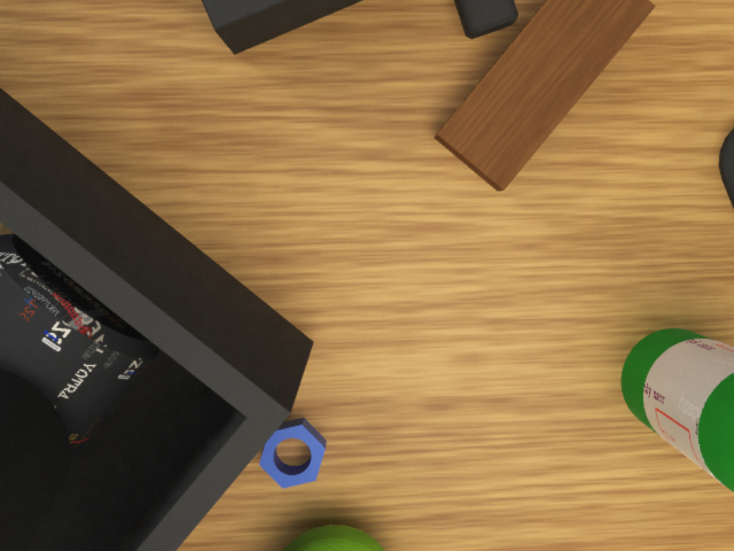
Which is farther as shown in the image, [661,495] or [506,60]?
[661,495]

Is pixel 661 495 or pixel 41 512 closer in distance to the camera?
pixel 41 512

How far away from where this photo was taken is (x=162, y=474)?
0.497 m

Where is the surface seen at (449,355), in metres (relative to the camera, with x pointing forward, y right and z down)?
(0.496, 0.046, 0.045)

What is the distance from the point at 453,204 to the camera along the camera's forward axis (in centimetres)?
49.0

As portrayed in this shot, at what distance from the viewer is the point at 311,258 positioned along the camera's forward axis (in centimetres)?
49.1

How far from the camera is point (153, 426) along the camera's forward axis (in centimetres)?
49.5

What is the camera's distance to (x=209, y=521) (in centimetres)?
50.3

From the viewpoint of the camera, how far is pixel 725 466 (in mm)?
359

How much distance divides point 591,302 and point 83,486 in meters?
0.302

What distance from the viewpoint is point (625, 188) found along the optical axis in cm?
49.0

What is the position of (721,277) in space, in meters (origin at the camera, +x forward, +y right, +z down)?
(0.494, 0.203, 0.001)

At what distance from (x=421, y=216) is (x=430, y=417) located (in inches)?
4.48

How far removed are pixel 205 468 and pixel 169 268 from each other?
103 millimetres

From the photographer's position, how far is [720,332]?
49.7 centimetres

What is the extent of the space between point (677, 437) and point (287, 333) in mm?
200
